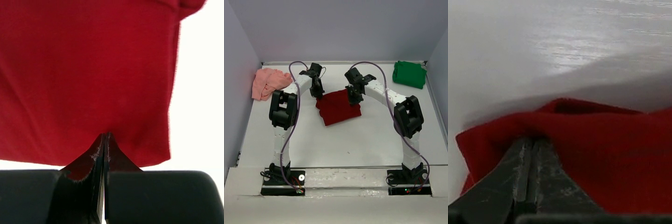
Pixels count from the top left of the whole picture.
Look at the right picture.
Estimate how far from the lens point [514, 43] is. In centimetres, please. 13.5 centimetres.
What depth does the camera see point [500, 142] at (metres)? 0.148 metres.
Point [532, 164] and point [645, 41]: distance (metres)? 0.065 metres.
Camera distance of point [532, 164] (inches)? 4.4 inches.
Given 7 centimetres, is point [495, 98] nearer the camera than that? No.
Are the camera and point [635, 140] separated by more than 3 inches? Yes.
